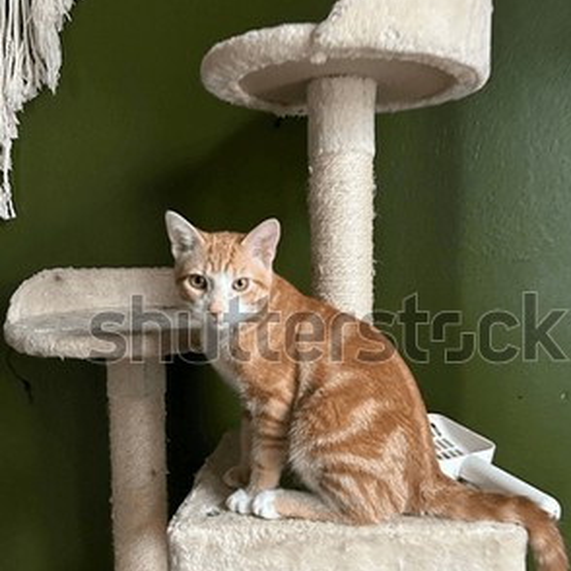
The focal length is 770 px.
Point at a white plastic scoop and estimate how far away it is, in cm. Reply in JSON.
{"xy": [478, 463], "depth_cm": 83.9}
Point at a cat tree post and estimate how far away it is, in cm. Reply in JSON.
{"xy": [342, 189], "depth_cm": 87.2}
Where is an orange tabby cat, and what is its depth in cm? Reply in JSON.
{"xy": [335, 410], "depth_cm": 73.8}
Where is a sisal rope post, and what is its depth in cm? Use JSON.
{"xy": [138, 505], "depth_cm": 96.3}
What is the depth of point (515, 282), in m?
1.069
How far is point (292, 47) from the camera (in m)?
0.745
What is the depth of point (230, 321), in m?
0.754
